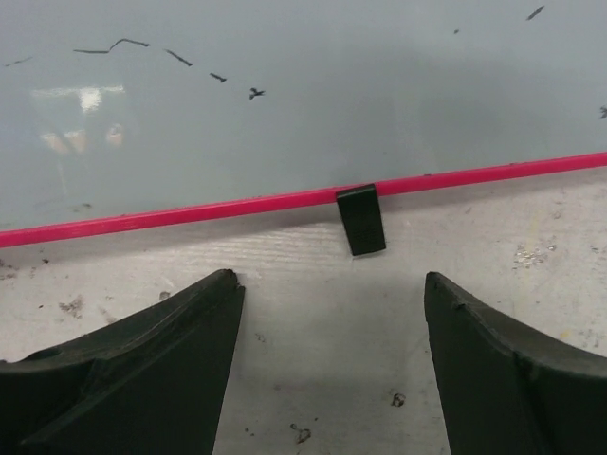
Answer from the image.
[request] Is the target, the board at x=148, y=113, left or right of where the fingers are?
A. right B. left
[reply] B. left
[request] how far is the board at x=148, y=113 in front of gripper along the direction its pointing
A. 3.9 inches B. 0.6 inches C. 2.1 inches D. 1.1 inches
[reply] C. 2.1 inches
